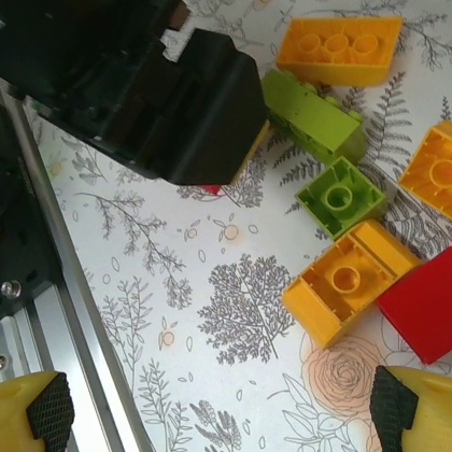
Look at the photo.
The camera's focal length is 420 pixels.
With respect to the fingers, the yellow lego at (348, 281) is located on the right.
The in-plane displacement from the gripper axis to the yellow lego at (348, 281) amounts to 2.4 in to the right and 1.3 in down.
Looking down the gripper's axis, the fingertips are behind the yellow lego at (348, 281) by 3.8 in.
